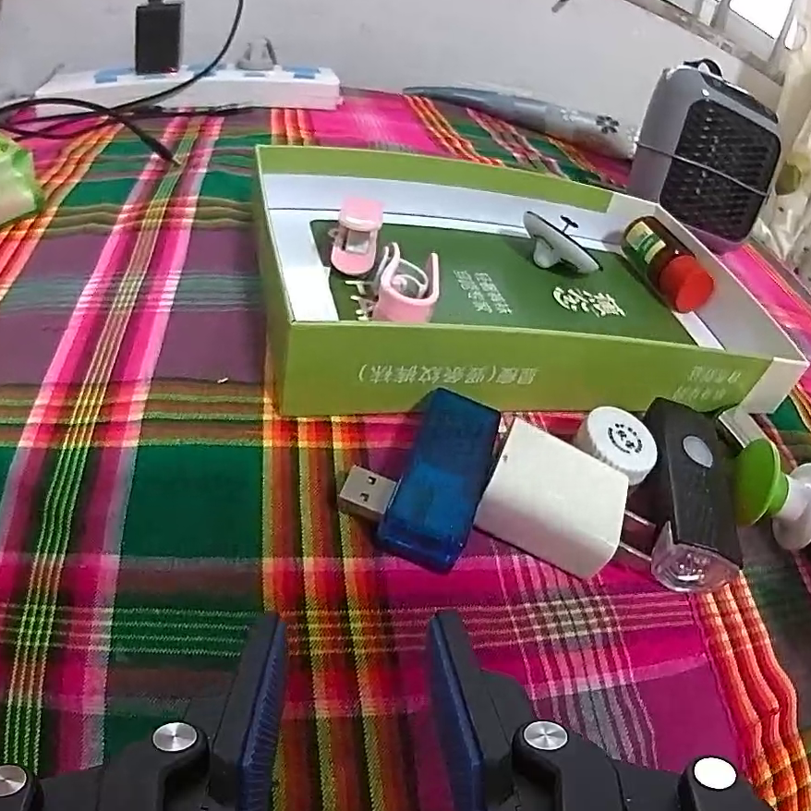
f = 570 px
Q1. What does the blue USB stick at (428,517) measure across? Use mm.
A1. 20 mm

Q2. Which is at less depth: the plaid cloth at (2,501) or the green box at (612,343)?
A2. The plaid cloth

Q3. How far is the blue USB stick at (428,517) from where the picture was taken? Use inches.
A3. 5.4 in

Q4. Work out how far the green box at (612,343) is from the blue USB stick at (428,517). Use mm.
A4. 89 mm

